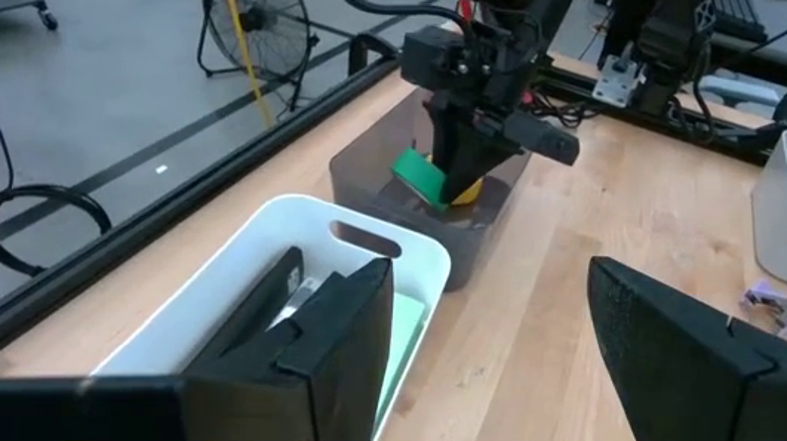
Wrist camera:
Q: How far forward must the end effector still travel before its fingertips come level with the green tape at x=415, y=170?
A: The forward distance from the fingertips along the approach axis to the green tape at x=415, y=170 is 29.1 cm.
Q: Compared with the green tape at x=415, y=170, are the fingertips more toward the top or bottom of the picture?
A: The fingertips are nearer the bottom of the picture than the green tape at x=415, y=170.
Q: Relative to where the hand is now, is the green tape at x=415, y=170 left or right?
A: Relative to my fingers, the green tape at x=415, y=170 is on my left.
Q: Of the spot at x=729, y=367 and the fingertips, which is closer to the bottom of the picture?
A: The spot at x=729, y=367 is nearer the bottom of the picture than the fingertips.
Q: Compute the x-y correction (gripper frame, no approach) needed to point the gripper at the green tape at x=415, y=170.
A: In the gripper frame, pointing the fingers straight at the green tape at x=415, y=170 calls for a shift of 3.5 cm to the left and 6.8 cm down.
